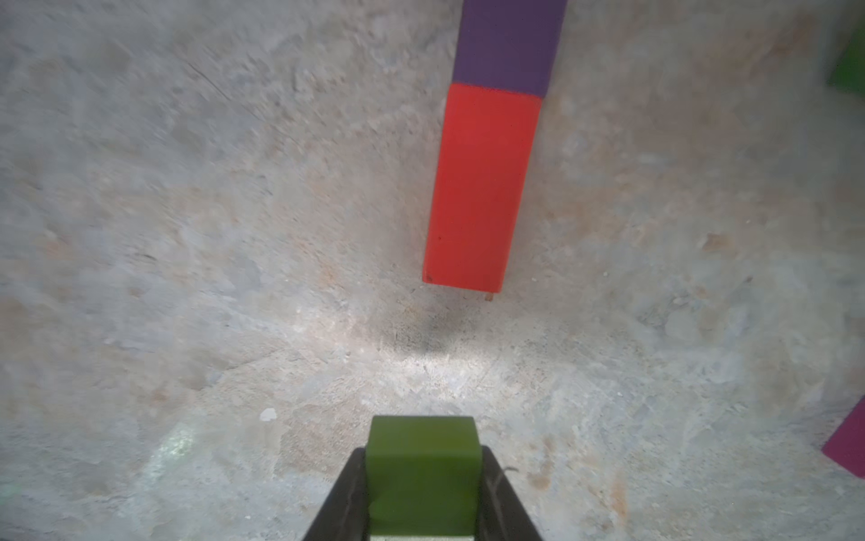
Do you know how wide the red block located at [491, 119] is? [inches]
Side to side, the width of the red block located at [491, 119] is about 1 in.
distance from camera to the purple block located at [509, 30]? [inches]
Judging by eye, the purple block located at [509, 30] is 4 in from the camera.
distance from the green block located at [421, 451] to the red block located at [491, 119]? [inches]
The distance from the green block located at [421, 451] to the red block located at [491, 119] is 4 in.
